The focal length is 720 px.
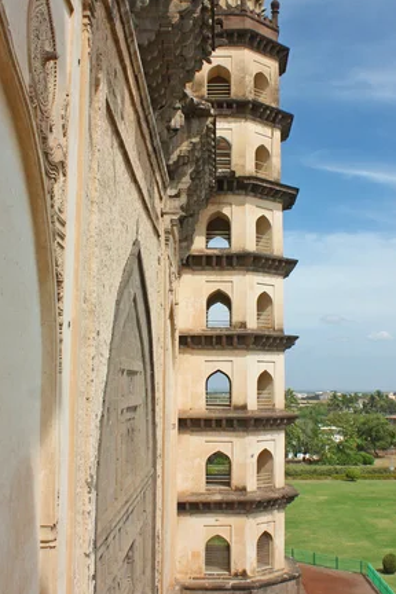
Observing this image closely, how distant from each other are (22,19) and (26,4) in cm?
13

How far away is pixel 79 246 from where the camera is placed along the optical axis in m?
4.31

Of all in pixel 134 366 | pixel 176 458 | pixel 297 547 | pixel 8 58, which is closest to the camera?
pixel 8 58

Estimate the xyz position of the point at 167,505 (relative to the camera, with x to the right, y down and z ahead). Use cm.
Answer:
(-53, 359, 1226)

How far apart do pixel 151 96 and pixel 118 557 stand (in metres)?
4.93

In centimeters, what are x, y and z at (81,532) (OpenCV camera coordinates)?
(-73, 148, 446)

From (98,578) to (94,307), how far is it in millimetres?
2181

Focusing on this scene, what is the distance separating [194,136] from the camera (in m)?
11.7

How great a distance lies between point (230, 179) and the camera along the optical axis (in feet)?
57.8

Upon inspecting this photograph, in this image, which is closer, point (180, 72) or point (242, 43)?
point (180, 72)

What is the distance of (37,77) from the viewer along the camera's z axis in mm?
3226

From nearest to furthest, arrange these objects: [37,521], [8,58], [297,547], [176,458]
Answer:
[8,58]
[37,521]
[176,458]
[297,547]

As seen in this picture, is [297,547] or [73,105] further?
[297,547]

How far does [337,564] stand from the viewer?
68.4 ft

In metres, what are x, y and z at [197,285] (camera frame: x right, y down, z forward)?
(-0.02, -0.29, 17.68)

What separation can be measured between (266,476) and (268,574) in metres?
2.27

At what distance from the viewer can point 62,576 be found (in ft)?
12.9

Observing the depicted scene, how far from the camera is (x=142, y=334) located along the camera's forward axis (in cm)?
847

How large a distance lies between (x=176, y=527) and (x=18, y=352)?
14.3m

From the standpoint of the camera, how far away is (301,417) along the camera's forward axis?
239 feet

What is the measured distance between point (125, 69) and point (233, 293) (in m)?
11.8

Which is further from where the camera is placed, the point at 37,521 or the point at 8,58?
the point at 37,521

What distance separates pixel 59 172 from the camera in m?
3.69
